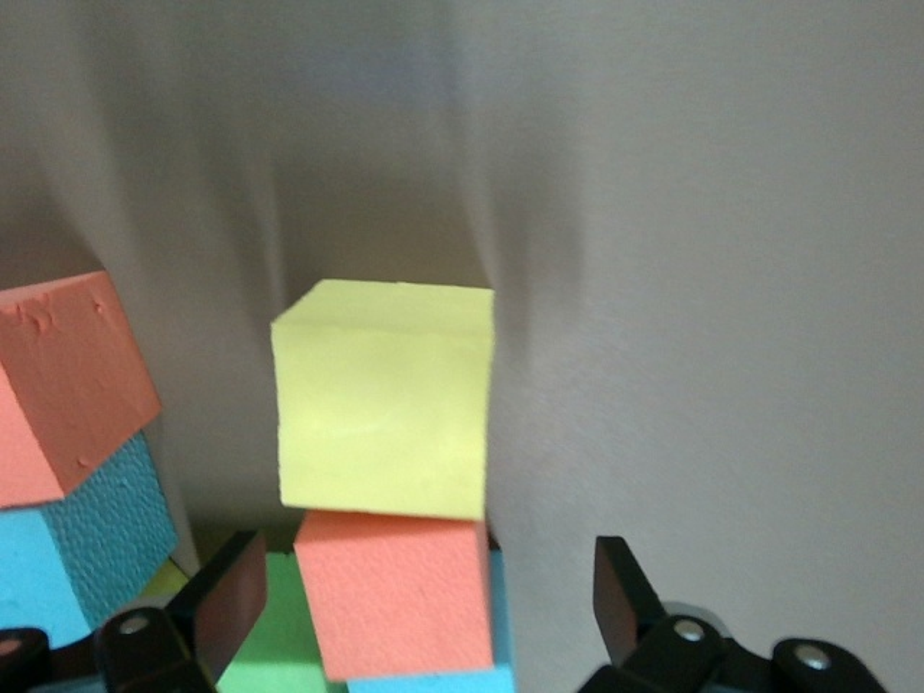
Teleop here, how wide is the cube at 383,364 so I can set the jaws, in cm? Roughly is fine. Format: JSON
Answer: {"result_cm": 6}
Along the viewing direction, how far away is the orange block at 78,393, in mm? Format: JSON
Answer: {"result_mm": 185}
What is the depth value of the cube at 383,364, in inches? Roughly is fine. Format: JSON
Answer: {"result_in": 6}
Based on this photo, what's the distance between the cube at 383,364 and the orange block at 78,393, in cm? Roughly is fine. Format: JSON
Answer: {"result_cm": 11}
